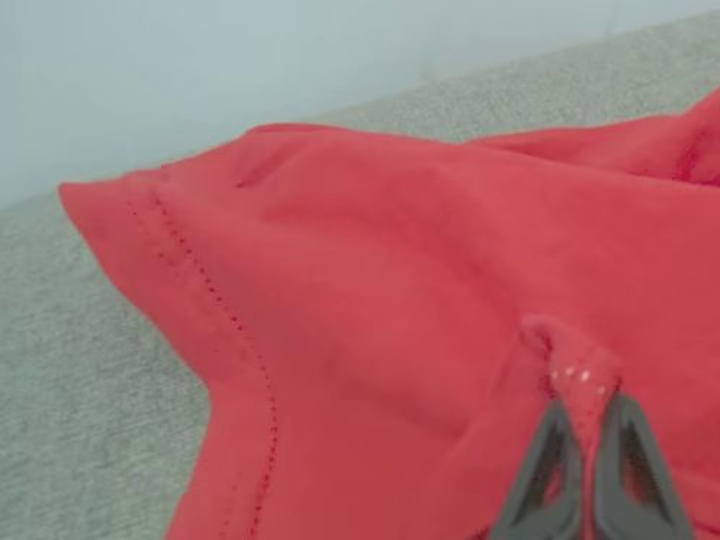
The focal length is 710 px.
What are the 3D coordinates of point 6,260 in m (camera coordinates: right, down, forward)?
(-0.091, -0.001, 0.221)

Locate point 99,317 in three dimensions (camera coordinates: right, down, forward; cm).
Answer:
(-6.0, 1.2, 19.1)

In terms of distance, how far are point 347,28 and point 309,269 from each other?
0.247 m

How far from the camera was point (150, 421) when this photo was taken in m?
0.162

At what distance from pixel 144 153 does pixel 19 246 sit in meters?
0.207

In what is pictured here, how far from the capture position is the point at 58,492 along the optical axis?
15.2 cm

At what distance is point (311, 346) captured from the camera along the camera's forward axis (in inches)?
6.59

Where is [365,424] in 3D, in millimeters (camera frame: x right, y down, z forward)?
(1, 32, 151)

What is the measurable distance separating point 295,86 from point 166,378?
266mm

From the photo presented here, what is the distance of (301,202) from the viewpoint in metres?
0.197

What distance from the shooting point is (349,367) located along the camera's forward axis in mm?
161

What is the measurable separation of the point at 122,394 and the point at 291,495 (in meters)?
0.048

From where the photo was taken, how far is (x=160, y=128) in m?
0.418

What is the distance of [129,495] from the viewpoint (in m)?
0.147

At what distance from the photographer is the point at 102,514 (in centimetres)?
14.5

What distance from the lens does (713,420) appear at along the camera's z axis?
4.74 inches
